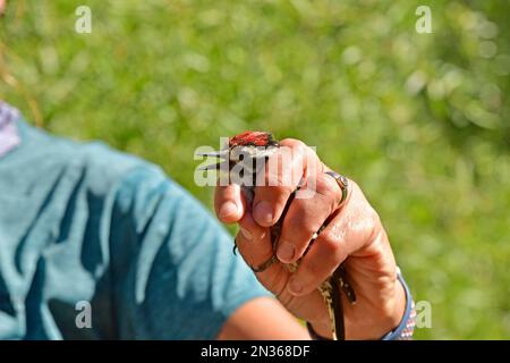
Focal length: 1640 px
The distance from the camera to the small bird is 0.87 m.
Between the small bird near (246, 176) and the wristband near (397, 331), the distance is 0.22 m.
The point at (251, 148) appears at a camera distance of 0.84 m.
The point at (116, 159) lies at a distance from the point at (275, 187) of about 0.52 m.
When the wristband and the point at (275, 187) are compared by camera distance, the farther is the wristband.
